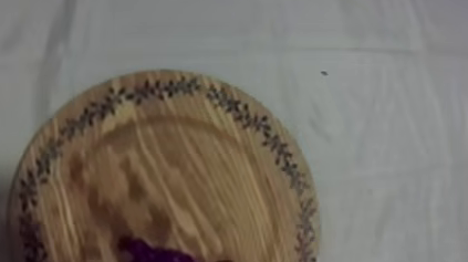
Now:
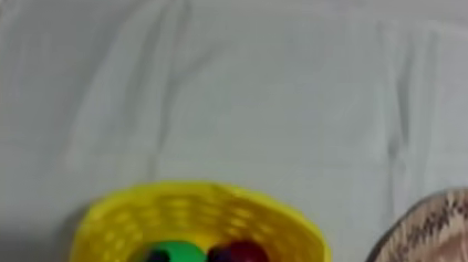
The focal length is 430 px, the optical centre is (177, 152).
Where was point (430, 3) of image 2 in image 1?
out of view
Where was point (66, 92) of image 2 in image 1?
out of view
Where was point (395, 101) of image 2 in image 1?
out of view
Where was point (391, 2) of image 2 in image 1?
out of view
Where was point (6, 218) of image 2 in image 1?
out of view
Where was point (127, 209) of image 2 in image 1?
out of view
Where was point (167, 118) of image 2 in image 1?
out of view
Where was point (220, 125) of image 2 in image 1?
out of view
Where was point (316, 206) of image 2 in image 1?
out of view
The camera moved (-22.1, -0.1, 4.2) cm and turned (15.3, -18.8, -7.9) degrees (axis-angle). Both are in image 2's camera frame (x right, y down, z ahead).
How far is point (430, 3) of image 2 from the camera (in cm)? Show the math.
In image 1: out of view, so can't triangulate
Depth by eye ≈ 51.8 cm
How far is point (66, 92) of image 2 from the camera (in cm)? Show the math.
In image 1: out of view, so can't triangulate
Depth by eye ≈ 51.7 cm
